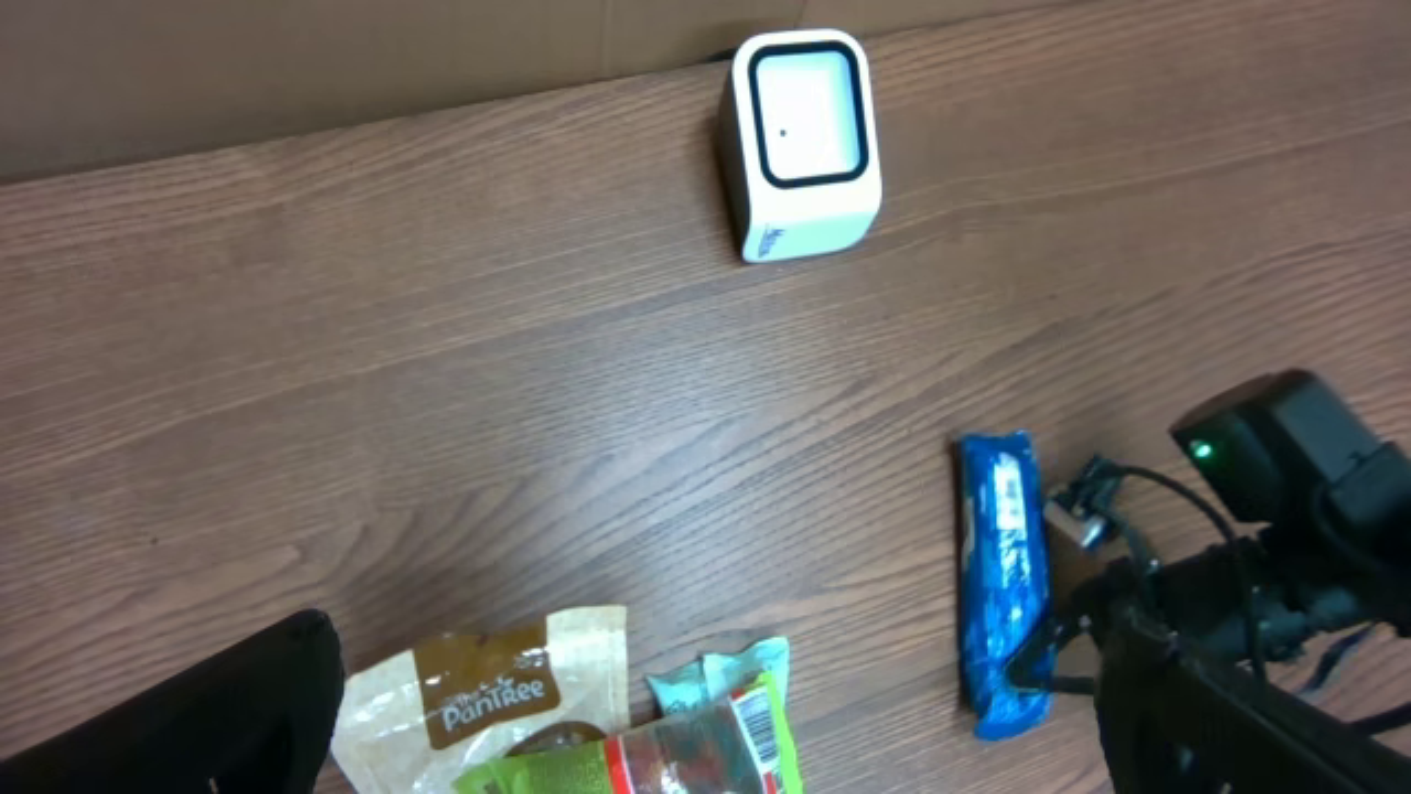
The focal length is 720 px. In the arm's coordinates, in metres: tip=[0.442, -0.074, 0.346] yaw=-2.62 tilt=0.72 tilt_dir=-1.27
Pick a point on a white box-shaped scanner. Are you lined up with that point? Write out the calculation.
White box-shaped scanner: pixel (796, 140)
Where the gripper would land if it went straight down: (595, 589)
Error right in the picture ≈ 0.107 m
Error up in the picture ≈ 0.271 m
Picture right, in the arm's axes = (cos(yaw), sin(yaw)) = (cos(-2.62), sin(-2.62)) = (-0.867, -0.498)
Picture up, in the arm's axes = (-sin(yaw), cos(yaw)) = (0.498, -0.867)
Move = error right · picture right + error up · picture up = 0.107 · (-0.867, -0.498) + 0.271 · (0.498, -0.867) = (0.042, -0.288) m
Goal = tip + move = (0.442, -0.074) + (0.042, -0.288) = (0.484, -0.362) m
Distance to move = √(0.042² + (-0.288)²) = 0.291 m
Lined up (within 0.02 m)? 0.291 ≥ 0.02, so no
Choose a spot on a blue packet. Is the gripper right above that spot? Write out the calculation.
Blue packet: pixel (1002, 550)
Where the gripper would land if it went straight down: (595, 589)
Error right in the picture ≈ 0.249 m
Error up in the picture ≈ 0.026 m
Picture right, in the arm's axes = (cos(yaw), sin(yaw)) = (cos(-2.62), sin(-2.62)) = (-0.867, -0.498)
Picture up, in the arm's axes = (-sin(yaw), cos(yaw)) = (0.498, -0.867)
Move = error right · picture right + error up · picture up = 0.249 · (-0.867, -0.498) + 0.026 · (0.498, -0.867) = (-0.203, -0.147) m
Goal = tip + move = (0.442, -0.074) + (-0.203, -0.147) = (0.239, -0.221) m
Distance to move = √((-0.203)² + (-0.147)²) = 0.251 m
Lined up (within 0.02 m)? 0.251 ≥ 0.02, so no
